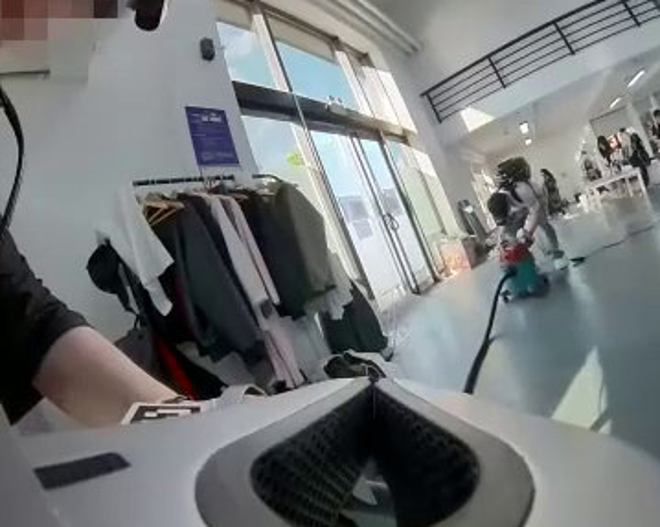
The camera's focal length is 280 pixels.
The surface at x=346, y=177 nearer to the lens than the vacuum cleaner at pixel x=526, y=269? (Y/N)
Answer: N
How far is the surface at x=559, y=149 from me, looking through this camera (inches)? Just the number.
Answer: 255.9
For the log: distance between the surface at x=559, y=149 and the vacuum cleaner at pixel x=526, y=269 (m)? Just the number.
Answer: 8.036
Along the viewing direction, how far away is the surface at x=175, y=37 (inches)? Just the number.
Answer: 65.3
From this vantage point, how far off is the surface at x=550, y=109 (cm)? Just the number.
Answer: 446.6
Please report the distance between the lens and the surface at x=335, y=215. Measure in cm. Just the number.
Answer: 287.2
